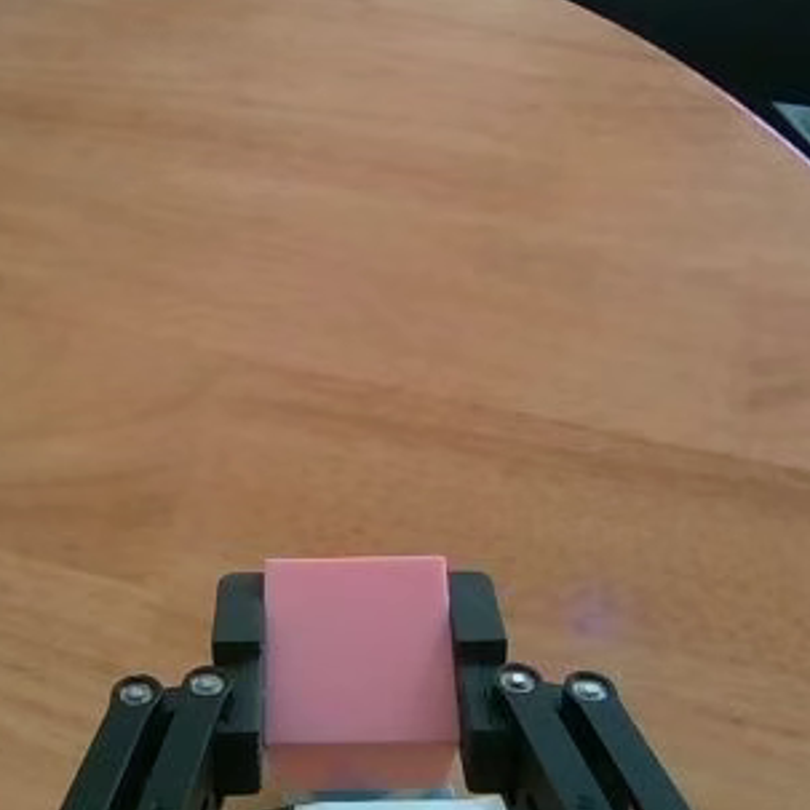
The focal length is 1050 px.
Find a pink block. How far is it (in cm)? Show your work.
Location: (359, 626)
Opposite edges: (269, 675), (454, 671)
Apparent size = √((454 − 269)² + (675 − 671)²) = 185 px
True size ≈ 2.8 cm
Distance from the camera = focal length × true size / apparent size = 1050 × 2.8 / 185 = 15.9 cm
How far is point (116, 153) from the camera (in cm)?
37.1
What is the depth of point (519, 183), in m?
0.358
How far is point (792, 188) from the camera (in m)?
0.355
